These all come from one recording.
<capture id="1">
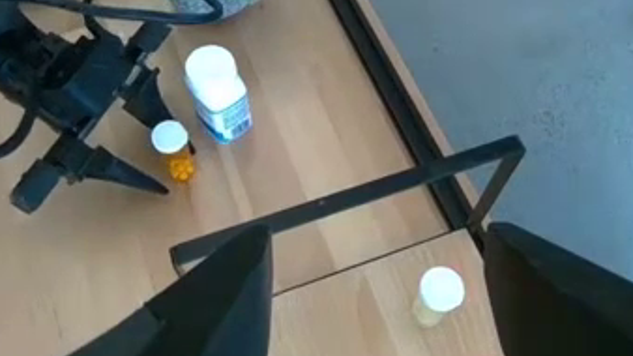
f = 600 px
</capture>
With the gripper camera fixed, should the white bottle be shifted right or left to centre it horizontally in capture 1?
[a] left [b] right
b
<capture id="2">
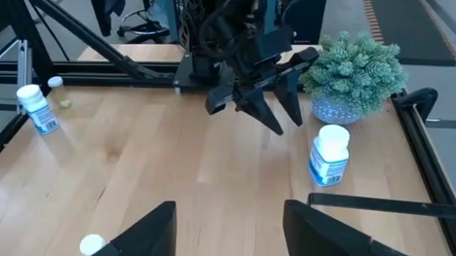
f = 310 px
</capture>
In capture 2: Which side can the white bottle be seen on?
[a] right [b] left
a
